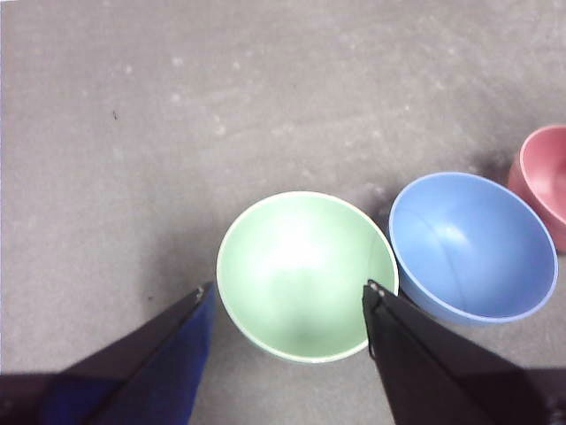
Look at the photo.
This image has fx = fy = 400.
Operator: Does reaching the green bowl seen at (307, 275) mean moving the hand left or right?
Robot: right
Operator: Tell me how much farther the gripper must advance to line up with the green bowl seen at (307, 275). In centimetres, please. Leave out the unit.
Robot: 23.9
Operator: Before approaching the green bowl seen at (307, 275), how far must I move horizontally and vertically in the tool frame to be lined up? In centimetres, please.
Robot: 1.8 right, 12.8 down
